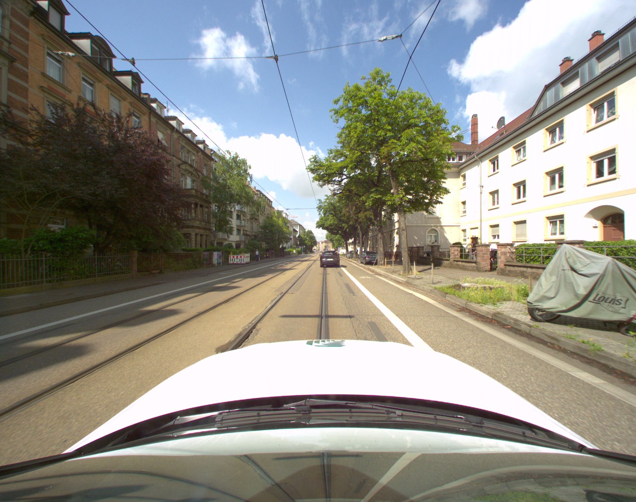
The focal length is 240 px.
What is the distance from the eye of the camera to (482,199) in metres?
22.5

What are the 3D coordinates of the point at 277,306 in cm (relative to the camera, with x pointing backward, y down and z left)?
(-675, 159, 126)

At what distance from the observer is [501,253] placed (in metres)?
12.0

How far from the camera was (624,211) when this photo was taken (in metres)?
11.8

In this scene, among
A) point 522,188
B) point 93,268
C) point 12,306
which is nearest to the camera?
point 12,306

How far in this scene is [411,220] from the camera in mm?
26229

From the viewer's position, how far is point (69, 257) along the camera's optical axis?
33.8 ft

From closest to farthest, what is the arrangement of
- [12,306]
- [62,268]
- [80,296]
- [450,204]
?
[12,306]
[80,296]
[62,268]
[450,204]

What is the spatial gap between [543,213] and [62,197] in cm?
2687

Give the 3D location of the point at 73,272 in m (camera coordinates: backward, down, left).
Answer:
(-10.50, 1.01, 10.99)

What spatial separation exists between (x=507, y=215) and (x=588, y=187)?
6089 mm

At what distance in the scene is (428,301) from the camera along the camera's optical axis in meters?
7.25

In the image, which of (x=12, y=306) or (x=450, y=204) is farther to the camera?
(x=450, y=204)

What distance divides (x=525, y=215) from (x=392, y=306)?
17.7 m

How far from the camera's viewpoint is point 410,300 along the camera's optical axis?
7424 millimetres

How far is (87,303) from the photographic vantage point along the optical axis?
765 cm

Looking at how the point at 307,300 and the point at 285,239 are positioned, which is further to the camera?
the point at 285,239

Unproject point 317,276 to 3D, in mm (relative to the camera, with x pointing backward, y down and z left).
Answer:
(-14229, 1578, 287)

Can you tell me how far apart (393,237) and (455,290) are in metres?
24.0

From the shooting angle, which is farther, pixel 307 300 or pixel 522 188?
pixel 522 188

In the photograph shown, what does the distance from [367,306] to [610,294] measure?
446 centimetres

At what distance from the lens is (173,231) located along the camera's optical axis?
14.0 m

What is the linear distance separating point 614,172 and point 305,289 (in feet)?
55.1
